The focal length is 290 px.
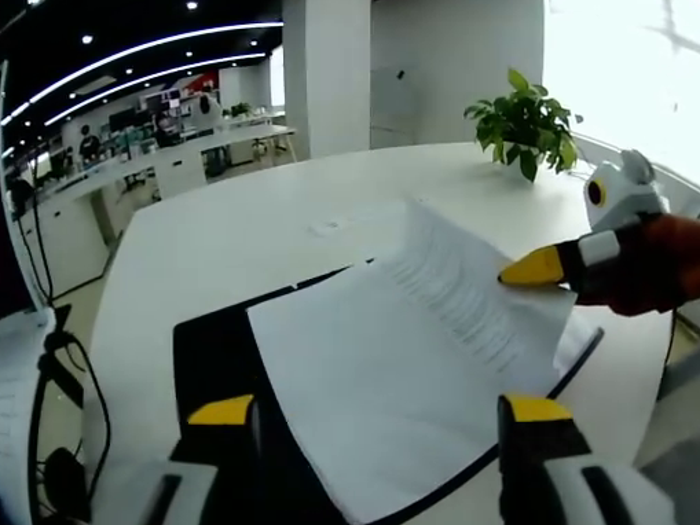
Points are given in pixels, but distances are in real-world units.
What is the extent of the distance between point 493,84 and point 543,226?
7.753 feet

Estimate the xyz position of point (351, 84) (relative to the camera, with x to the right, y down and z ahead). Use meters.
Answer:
(-0.027, -1.811, 2.553)

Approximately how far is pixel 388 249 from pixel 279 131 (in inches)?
86.12

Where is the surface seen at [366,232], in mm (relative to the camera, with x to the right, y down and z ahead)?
(30, -54, 525)

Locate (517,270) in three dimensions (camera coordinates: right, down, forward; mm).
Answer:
(122, 5, 186)

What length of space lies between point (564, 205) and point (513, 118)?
1.038 feet

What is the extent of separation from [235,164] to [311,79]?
261.4cm

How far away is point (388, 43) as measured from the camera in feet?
9.210

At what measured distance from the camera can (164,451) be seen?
7.50 inches

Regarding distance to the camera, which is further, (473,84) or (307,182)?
(473,84)

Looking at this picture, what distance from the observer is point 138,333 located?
0.326 m

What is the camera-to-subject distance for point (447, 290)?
14.20 inches

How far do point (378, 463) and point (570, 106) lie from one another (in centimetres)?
267.6

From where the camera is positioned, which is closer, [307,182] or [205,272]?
[205,272]

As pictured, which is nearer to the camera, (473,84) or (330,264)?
(330,264)

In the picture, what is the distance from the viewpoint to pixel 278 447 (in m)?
0.208

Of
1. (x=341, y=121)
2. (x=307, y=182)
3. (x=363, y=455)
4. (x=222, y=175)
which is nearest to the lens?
(x=363, y=455)

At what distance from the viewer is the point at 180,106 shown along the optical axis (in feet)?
12.238

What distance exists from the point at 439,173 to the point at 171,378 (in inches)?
34.30

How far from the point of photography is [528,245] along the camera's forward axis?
0.466 m

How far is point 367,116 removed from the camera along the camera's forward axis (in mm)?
2842

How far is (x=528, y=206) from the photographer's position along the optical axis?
62.6cm

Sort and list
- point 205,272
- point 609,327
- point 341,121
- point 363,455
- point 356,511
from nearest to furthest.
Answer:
point 356,511 → point 363,455 → point 609,327 → point 205,272 → point 341,121
